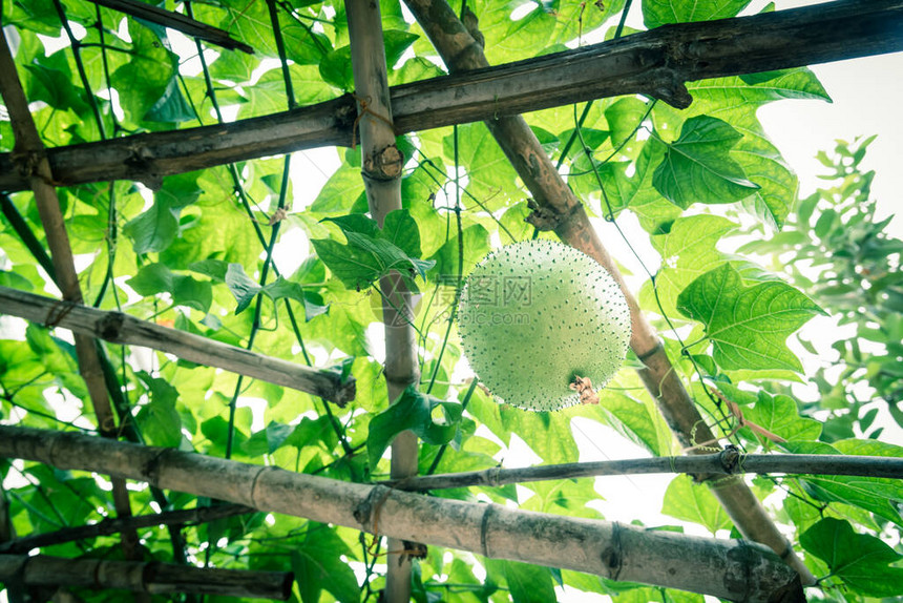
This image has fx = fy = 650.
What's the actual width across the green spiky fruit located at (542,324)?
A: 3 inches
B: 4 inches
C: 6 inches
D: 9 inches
B
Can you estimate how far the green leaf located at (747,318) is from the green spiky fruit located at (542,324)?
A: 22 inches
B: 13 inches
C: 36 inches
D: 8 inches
D
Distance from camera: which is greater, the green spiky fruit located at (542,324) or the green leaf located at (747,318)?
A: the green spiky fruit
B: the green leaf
B
